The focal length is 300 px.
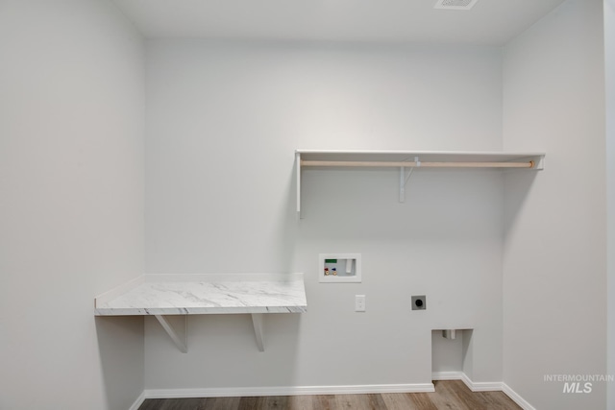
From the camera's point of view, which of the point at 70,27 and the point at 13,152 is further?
the point at 70,27

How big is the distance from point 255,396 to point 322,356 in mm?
533

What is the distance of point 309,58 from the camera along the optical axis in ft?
7.06

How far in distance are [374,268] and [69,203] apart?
182cm

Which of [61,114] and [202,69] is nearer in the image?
[61,114]

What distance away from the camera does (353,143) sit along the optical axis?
216cm

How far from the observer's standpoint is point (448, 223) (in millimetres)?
2207

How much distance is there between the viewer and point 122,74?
1.83m

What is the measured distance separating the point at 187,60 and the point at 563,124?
7.88 feet

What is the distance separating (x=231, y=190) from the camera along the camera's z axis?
212 centimetres

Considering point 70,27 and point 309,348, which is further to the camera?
point 309,348

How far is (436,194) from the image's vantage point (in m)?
2.21

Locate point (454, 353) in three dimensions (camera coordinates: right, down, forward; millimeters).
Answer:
(1108, 1126, 2293)

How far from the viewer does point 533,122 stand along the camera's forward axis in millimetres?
1953

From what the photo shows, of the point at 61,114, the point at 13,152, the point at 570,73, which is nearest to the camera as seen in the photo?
the point at 13,152

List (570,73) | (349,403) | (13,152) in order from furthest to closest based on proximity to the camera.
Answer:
(349,403) → (570,73) → (13,152)

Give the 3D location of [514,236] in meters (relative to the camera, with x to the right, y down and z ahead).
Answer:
(1.44, 0.22, 2.11)

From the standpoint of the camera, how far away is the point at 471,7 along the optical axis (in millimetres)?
1771

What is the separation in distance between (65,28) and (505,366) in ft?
10.7

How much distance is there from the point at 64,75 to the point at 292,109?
1.26 metres

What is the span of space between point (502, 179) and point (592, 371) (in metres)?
1.24

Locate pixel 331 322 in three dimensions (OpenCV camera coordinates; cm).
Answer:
(17, 83, 215)

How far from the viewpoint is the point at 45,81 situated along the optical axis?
125 cm
